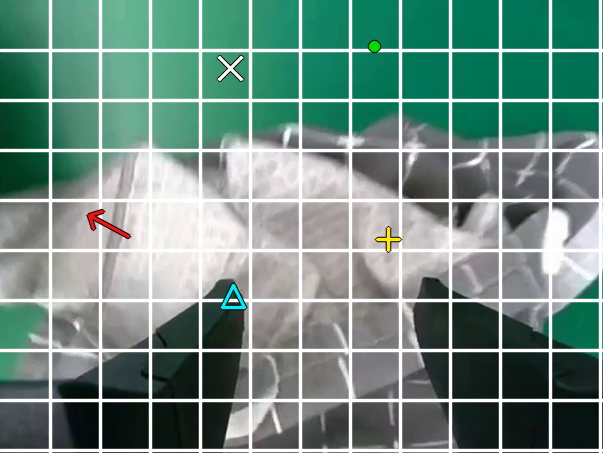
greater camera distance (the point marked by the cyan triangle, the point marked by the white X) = The point marked by the white X.
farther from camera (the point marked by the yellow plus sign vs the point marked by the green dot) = The point marked by the green dot.
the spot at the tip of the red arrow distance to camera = 18 cm.
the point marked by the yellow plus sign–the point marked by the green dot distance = 12 cm.
